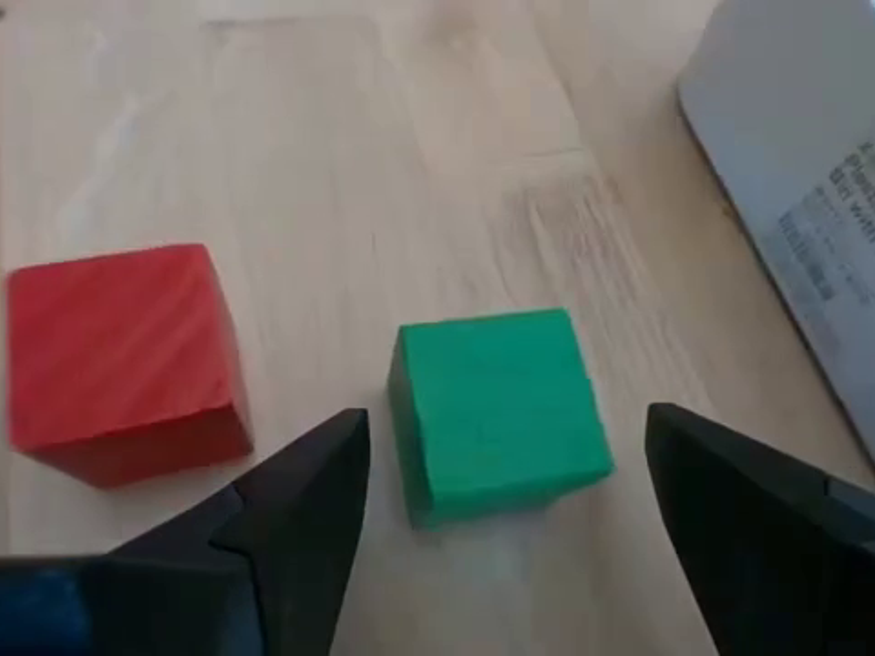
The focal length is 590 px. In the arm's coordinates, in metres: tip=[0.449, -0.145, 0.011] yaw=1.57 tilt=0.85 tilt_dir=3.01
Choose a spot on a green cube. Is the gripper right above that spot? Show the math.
Green cube: pixel (498, 410)
Spot straight below the gripper: (501, 432)
Error right in the picture ~ -0.005 m
Error up in the picture ~ -0.002 m
Picture right, in the arm's axes = (cos(yaw), sin(yaw)) = (cos(1.57), sin(1.57)) = (0.001, 1.000)
Picture up, in the arm's axes = (-sin(yaw), cos(yaw)) = (-1.000, 0.001)
Move = error right * picture right + error up * picture up = -0.005 * (0.001, 1.000) + (-0.002) * (-1.000, 0.001) = (0.002, -0.005) m
Goal = tip + move = (0.449, -0.145) + (0.002, -0.005) = (0.451, -0.150) m
Length of the move = sqrt(0.002**2 + (-0.005)**2) = 0.005 m
Lined up (within 0.02 m)? 0.005 < 0.02, so yes
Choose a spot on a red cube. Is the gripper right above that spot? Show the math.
Red cube: pixel (126, 358)
Spot straight below the gripper: (501, 432)
Error right in the picture ~ -0.060 m
Error up in the picture ~ 0.002 m
Picture right, in the arm's axes = (cos(yaw), sin(yaw)) = (cos(1.57), sin(1.57)) = (0.001, 1.000)
Picture up, in the arm's axes = (-sin(yaw), cos(yaw)) = (-1.000, 0.001)
Move = error right * picture right + error up * picture up = -0.060 * (0.001, 1.000) + 0.002 * (-1.000, 0.001) = (-0.002, -0.060) m
Goal = tip + move = (0.449, -0.145) + (-0.002, -0.060) = (0.447, -0.205) m
Length of the move = sqrt((-0.002)**2 + (-0.060)**2) = 0.060 m
Lined up (within 0.02 m)? 0.060 >= 0.02, so no
